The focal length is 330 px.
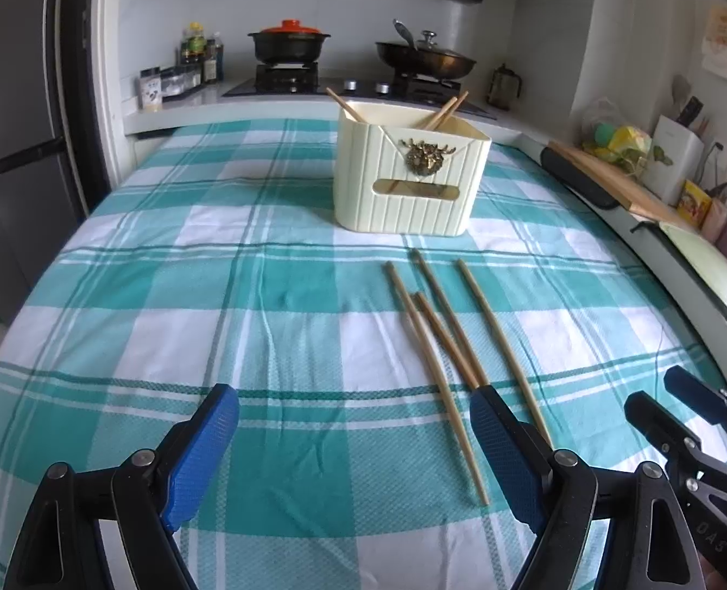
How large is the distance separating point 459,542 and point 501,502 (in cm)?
3.9

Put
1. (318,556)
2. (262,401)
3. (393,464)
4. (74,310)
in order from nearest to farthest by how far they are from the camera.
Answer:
(318,556)
(393,464)
(262,401)
(74,310)

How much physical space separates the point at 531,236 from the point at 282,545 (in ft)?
1.494

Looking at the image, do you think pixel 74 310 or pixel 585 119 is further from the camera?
pixel 585 119

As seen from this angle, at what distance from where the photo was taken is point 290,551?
13.8 cm

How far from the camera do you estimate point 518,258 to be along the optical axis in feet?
1.243

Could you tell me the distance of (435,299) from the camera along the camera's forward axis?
0.304 metres

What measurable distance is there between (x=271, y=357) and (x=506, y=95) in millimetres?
1326

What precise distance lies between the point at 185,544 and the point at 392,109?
18.88 inches

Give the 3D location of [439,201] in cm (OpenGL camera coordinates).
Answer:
(8.4, 10.3, -35.4)

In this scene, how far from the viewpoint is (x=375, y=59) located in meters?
1.059

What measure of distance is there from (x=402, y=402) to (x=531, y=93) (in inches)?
48.95

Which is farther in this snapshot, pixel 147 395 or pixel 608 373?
pixel 608 373

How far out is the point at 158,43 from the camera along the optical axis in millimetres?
643

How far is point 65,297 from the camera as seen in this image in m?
0.242

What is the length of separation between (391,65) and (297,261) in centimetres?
86.6

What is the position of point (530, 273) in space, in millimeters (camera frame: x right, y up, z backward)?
(197, 26, -360)

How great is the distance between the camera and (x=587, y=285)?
35.9cm

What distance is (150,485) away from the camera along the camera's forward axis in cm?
5.9

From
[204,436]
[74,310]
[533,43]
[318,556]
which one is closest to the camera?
[204,436]

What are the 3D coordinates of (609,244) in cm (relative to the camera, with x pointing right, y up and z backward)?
(42.7, 8.9, -46.3)

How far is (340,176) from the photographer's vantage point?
347 millimetres

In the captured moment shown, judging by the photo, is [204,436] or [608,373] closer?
[204,436]
